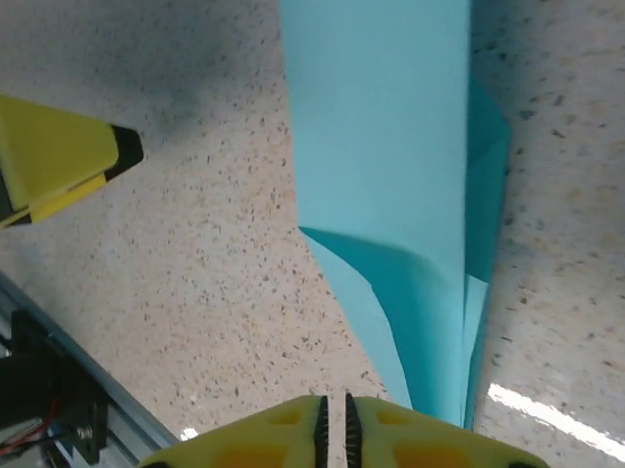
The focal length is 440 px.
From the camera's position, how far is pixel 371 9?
0.520 feet

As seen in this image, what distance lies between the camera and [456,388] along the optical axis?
15.3cm

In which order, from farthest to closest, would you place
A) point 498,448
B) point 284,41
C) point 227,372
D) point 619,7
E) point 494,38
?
point 227,372
point 284,41
point 494,38
point 619,7
point 498,448

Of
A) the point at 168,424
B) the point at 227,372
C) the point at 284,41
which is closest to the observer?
the point at 284,41

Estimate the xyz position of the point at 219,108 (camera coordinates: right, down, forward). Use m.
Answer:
(-0.050, -0.067, 0.243)

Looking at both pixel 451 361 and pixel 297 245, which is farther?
pixel 297 245

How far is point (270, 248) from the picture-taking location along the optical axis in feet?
0.734

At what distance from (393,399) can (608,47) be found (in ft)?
0.464

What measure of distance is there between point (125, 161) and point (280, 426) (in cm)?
17.5

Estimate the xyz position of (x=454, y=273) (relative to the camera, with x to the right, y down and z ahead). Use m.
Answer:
(0.047, 0.013, 0.145)

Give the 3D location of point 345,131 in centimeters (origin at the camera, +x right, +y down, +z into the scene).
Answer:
(1.3, -3.9, 17.0)

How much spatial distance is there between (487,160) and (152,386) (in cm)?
27.2

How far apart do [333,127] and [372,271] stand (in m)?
0.058

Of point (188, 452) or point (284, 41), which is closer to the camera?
point (188, 452)

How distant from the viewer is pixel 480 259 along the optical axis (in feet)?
0.474

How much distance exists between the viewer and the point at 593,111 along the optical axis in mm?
129

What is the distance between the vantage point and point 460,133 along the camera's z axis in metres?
0.139

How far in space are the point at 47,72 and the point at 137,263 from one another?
0.206 meters

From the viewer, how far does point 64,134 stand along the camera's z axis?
148 mm

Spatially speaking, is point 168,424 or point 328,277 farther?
point 168,424

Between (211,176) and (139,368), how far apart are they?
164 mm

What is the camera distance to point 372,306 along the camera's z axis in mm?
172

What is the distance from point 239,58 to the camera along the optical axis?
0.230m
